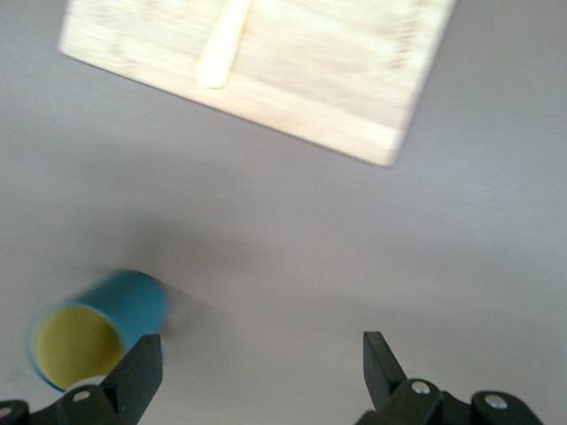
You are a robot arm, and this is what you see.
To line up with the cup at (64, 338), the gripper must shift left.
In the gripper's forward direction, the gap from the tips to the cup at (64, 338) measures 12.7 centimetres.
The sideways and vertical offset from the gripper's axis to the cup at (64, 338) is 18.1 centimetres left and 6.4 centimetres down.
